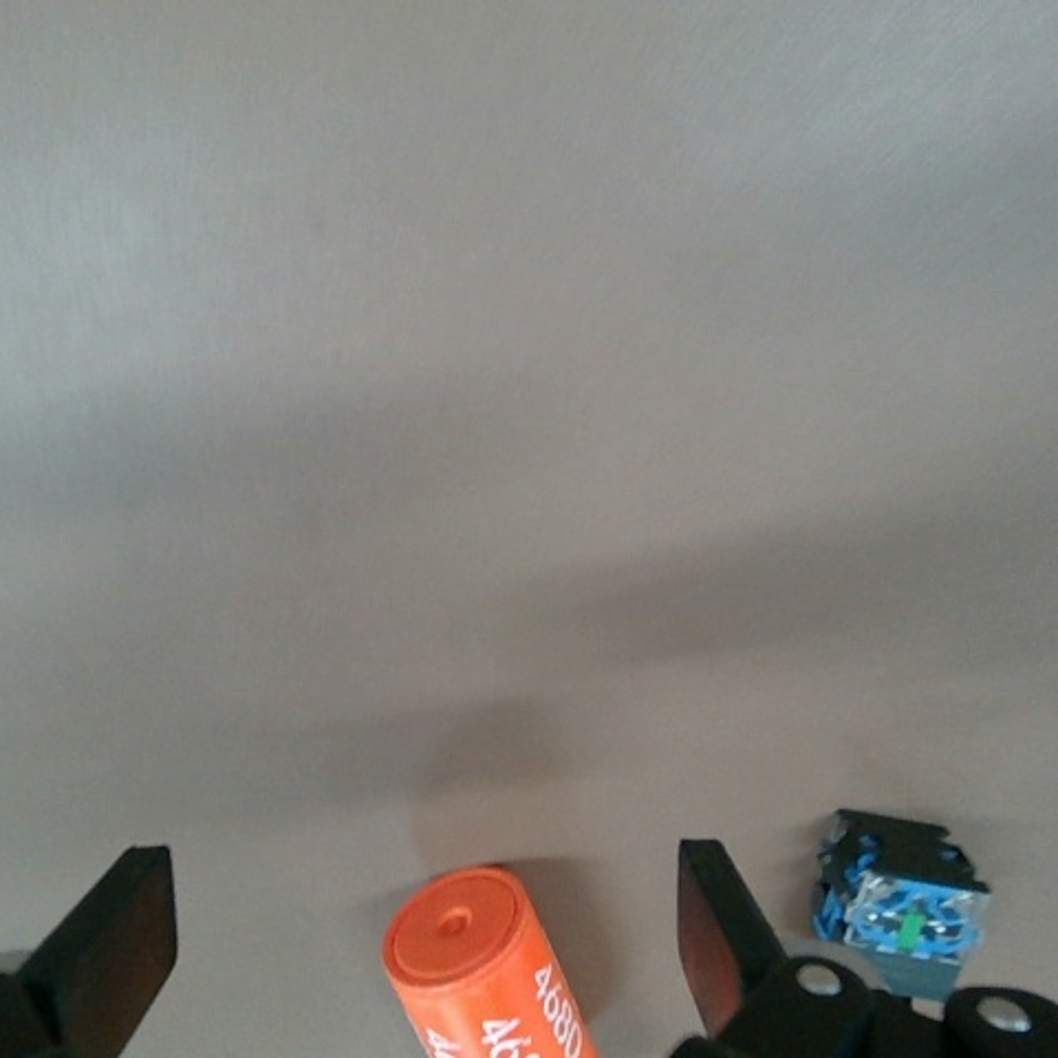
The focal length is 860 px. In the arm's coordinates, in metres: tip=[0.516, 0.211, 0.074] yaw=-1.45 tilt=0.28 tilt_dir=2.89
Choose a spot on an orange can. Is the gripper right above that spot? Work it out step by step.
Orange can: pixel (470, 964)
Going straight down, the gripper lands at: (478, 659)
Gap right in the image ≈ 0.000 m
Gap up in the image ≈ -0.074 m
Image right, in the arm's axes = (cos(yaw), sin(yaw)) = (cos(-1.45), sin(-1.45)) = (0.121, -0.993)
Image up, in the arm's axes = (-sin(yaw), cos(yaw)) = (0.993, 0.121)
Move = gap right × image right + gap up × image up = 0.000 × (0.121, -0.993) + (-0.074) × (0.993, 0.121) = (-0.073, -0.009) m
Goal = tip + move = (0.516, 0.211) + (-0.073, -0.009) = (0.443, 0.202) m
Distance to move = √((-0.073)² + (-0.009)²) = 0.074 m
Lined up (within 0.02 m)? 0.074 ≥ 0.02, so no
